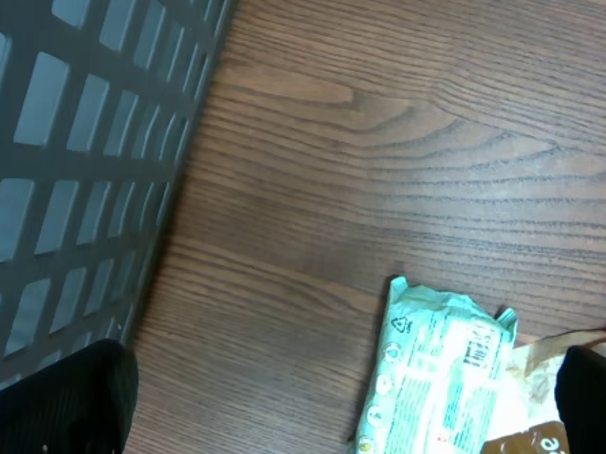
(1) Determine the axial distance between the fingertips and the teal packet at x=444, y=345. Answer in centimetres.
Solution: 12.6 centimeters.
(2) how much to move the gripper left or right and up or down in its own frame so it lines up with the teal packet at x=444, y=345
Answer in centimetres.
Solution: Move the gripper 6.2 centimeters right and 11.2 centimeters down.
